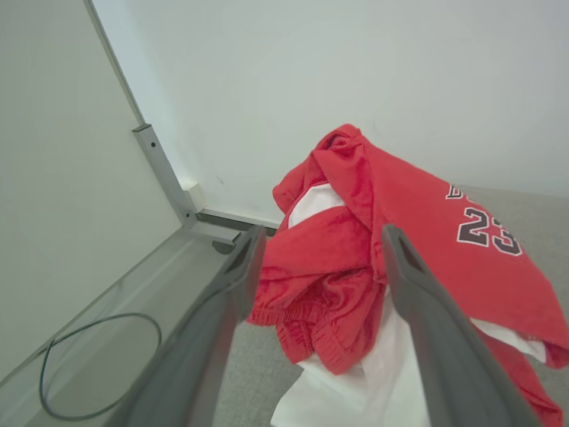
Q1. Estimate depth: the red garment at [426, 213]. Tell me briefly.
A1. The camera sees the red garment at [426, 213] at a depth of 162mm.

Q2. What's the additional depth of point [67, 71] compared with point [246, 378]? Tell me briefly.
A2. Seen from the camera, point [67, 71] lies further off than point [246, 378] by about 365mm.

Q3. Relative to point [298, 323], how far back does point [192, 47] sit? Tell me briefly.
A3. From the camera, point [192, 47] is more distant than point [298, 323] by 466mm.

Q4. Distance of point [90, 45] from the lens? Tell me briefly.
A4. Looking through the camera, point [90, 45] is about 624mm away.

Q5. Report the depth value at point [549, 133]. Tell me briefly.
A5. Point [549, 133] is at a depth of 404mm.

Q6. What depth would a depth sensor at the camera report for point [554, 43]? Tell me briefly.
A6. Point [554, 43] has a depth from the camera of 355mm.

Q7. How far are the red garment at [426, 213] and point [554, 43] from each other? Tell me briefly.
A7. Point [554, 43] lies at a distance from the red garment at [426, 213] of about 433mm.

